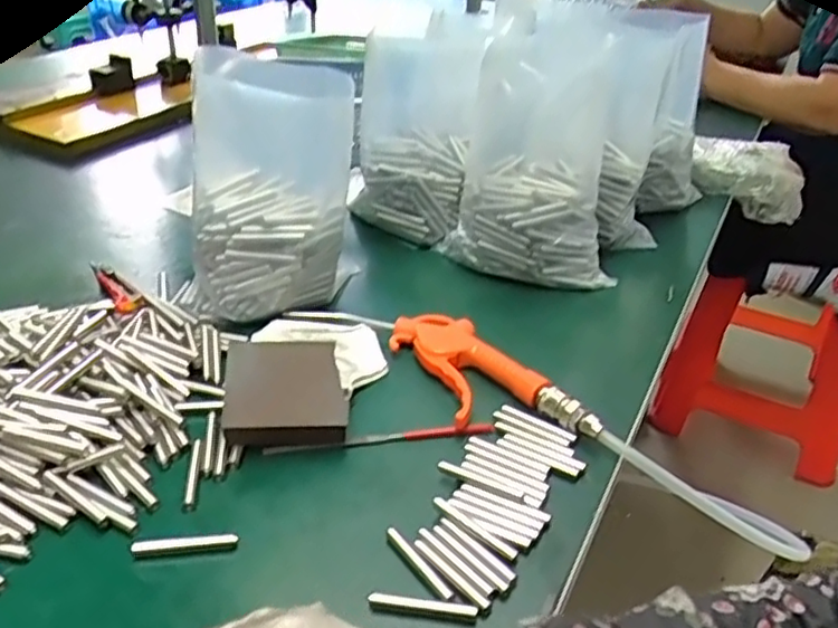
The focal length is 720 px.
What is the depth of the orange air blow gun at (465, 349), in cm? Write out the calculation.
Endpoints: (426, 314), (592, 438)
Actual span ≈ 15.5 cm
Span in pixels = √((592 - 426)² + (438 - 314)²) = 207 px
Distance = focal length · actual span / span in pixels = 720 · 15.5 / 207 = 53.9 cm
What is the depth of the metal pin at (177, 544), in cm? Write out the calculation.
Endpoints: (129, 550), (238, 540)
Actual span ≈ 6.3 cm
Span in pixels = √((238 - 129)² + (550 - 540)²) = 109 px
Distance = focal length · actual span / span in pixels = 720 · 6.3 / 109 = 41.6 cm
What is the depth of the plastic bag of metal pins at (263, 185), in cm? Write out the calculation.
Endpoints: (248, 53), (254, 322)
Actual span ≈ 22.8 cm
Span in pixels = √((254 - 248)² + (322 - 53)²) = 269 px
Distance = focal length · actual span / span in pixels = 720 · 22.8 / 269 = 61.0 cm
